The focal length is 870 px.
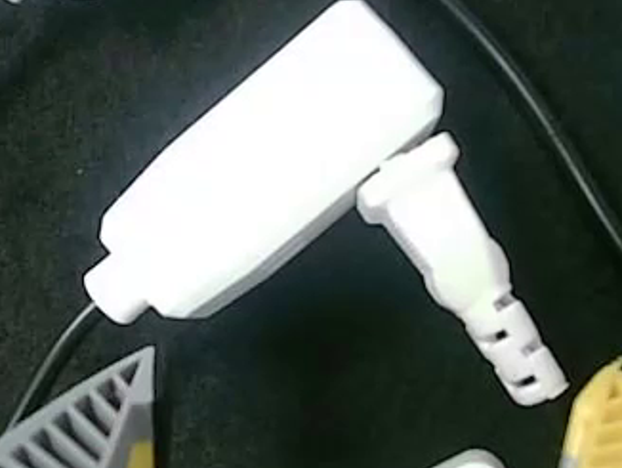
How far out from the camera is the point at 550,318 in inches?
5.25

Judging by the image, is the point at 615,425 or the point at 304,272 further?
the point at 304,272

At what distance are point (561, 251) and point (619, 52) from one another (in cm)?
3.1

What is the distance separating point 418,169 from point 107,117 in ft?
0.193

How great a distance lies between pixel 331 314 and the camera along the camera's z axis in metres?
0.138

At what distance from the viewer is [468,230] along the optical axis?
0.121 metres

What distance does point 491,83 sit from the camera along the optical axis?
0.455ft

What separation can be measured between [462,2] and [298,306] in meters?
0.054

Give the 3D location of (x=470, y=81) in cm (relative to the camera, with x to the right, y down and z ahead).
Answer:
(2.4, -2.4, 13.9)

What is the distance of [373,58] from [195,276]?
0.037m

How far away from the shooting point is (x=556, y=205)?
135mm

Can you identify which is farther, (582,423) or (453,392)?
(453,392)

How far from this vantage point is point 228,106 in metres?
0.116

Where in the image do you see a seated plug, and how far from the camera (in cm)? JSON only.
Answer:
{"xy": [456, 262], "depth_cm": 12.1}

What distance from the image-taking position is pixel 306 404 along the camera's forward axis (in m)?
0.137

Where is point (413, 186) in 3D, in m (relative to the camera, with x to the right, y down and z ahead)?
(0.014, -0.006, 0.119)

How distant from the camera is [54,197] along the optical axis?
0.148m
